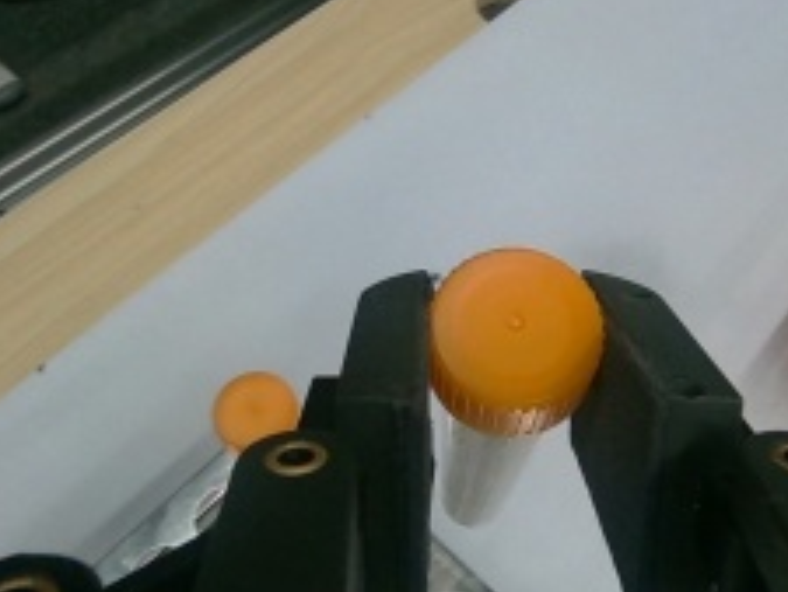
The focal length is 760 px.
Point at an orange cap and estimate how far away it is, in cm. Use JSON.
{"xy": [513, 313], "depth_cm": 9.0}
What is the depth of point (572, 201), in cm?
38.4
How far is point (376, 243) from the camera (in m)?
0.364
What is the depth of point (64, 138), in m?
1.224
